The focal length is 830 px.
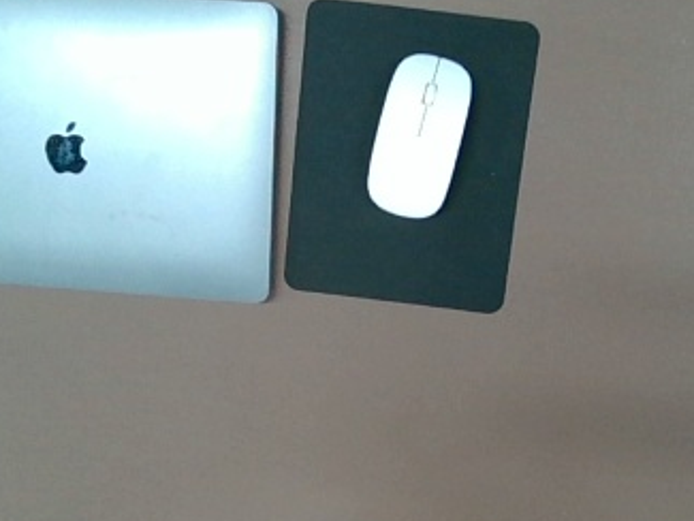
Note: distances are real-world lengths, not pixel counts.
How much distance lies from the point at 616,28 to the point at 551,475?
1.089 ft

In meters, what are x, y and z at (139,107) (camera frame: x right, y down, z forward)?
(-0.146, -0.107, 0.616)

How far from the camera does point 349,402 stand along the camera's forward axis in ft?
2.071

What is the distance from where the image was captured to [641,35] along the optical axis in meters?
0.569

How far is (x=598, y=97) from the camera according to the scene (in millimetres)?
578

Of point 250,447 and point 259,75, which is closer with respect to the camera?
point 259,75

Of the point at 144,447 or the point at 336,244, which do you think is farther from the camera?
the point at 144,447

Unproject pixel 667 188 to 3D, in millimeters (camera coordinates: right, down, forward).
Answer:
(231, -52, 580)

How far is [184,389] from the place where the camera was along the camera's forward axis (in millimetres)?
647

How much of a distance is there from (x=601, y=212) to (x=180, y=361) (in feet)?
1.098

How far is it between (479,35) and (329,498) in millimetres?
365

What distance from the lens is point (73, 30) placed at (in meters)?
0.617

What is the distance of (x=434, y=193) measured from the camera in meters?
0.585

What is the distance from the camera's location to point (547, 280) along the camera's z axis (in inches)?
23.61

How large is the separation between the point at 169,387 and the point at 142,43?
0.828 ft

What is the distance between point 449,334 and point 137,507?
0.936 ft

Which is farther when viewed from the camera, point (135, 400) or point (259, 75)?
point (135, 400)

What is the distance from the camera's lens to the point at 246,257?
622 millimetres

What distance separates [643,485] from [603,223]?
20.7 centimetres

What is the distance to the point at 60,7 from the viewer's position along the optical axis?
61.6 centimetres

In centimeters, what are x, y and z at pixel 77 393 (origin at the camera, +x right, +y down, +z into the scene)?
(-20.7, 10.4, 65.8)
